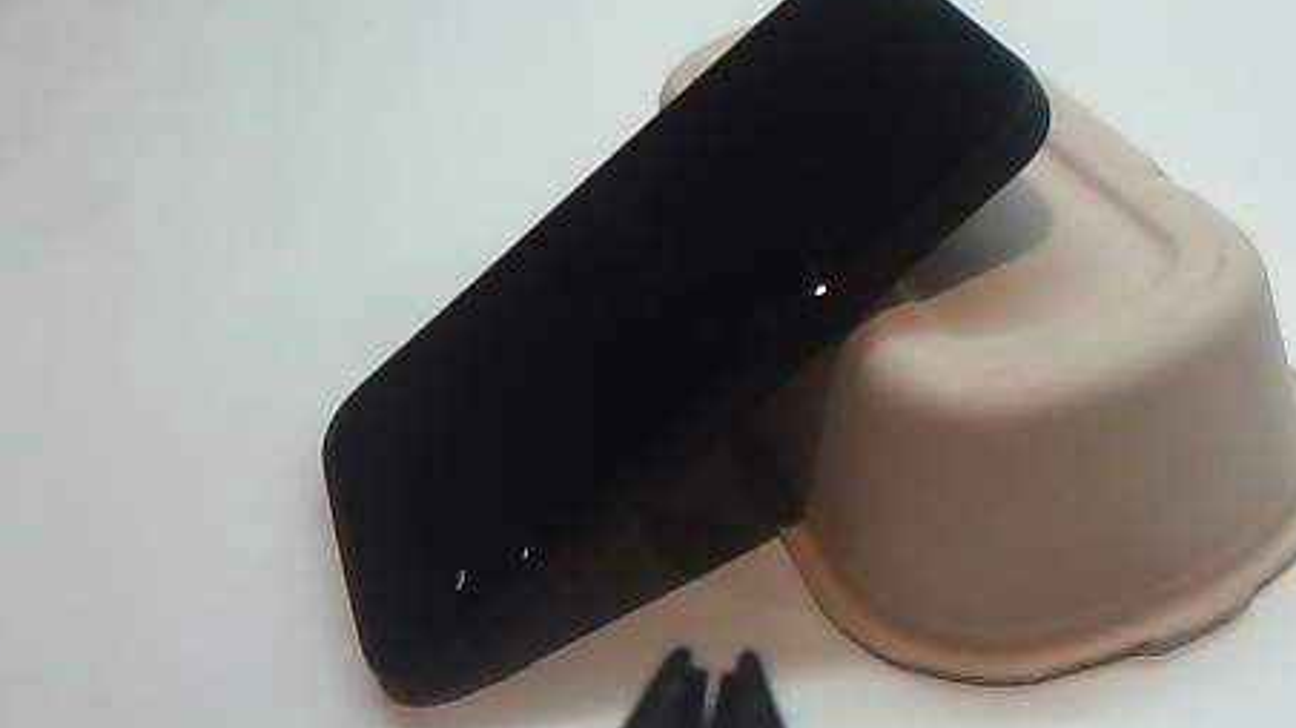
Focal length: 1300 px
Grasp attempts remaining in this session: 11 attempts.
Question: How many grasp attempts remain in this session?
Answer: There are 11 grasp attempts remaining in this session.

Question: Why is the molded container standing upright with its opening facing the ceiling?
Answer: The molded container is not upright; it is turned upside down with its opening facing the surface below.

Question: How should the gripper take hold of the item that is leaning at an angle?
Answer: Gently, by its opposite long edges.

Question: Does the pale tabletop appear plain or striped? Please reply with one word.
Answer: Plain

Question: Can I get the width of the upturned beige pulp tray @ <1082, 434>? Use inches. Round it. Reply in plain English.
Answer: Around 3 inches across.

